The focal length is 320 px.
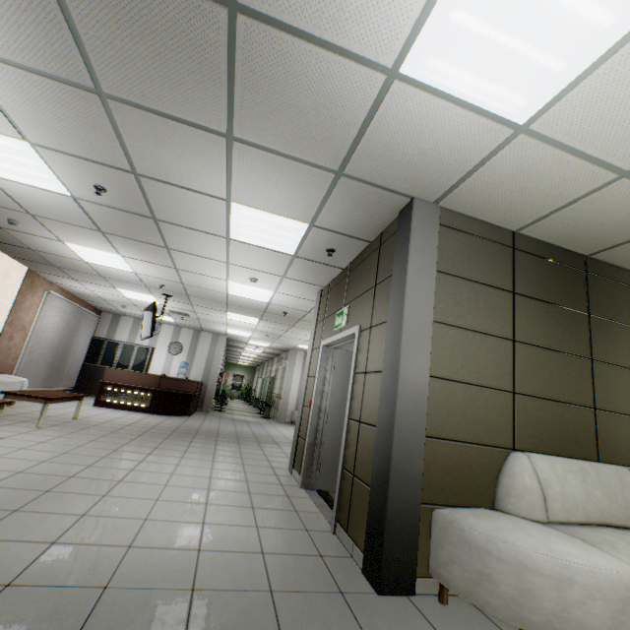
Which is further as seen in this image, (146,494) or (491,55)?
(146,494)

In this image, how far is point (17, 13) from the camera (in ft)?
6.51

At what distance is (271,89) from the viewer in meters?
2.21

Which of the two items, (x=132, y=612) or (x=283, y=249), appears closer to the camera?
(x=132, y=612)

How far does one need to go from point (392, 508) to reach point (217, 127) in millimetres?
3345

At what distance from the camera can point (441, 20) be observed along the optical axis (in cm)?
167

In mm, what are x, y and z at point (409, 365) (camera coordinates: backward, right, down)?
(-2682, 809, 432)

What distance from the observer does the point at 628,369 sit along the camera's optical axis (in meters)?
3.41

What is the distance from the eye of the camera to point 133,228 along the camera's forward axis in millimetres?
4777

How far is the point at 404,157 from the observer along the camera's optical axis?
2607mm

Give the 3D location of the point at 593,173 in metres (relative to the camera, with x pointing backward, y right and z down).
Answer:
(-2.47, 2.18, -1.11)

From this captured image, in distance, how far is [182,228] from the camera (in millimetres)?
4520

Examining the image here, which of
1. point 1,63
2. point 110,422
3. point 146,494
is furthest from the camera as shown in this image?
point 110,422

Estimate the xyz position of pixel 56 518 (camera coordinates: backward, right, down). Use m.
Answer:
(-2.58, -2.11, 1.66)

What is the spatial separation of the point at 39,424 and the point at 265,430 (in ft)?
19.7

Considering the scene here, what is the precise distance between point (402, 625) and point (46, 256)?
8613mm

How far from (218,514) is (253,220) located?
3.31 metres

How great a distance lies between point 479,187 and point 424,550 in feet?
9.97

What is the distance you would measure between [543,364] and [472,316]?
0.91m

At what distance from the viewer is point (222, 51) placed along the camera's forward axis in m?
2.01

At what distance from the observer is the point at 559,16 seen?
1.58 metres

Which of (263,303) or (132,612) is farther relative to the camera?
(263,303)

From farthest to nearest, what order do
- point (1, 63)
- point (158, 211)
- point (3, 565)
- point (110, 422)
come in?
1. point (110, 422)
2. point (158, 211)
3. point (1, 63)
4. point (3, 565)
